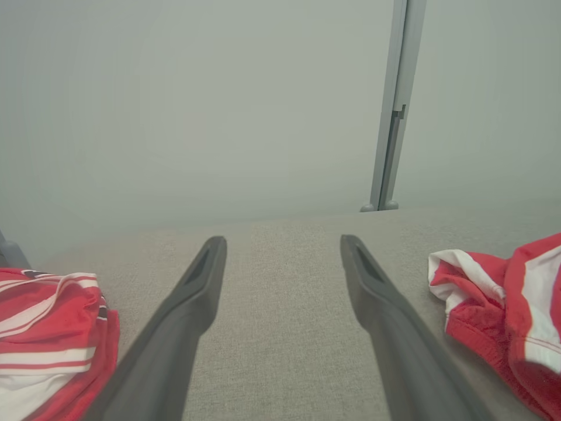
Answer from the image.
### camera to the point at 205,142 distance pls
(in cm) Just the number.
68.5

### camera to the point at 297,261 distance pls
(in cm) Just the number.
37.5

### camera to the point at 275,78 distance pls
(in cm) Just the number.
64.4

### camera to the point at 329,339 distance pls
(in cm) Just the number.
26.3

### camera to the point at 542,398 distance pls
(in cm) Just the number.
18.6

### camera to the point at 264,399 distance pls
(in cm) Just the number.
22.0

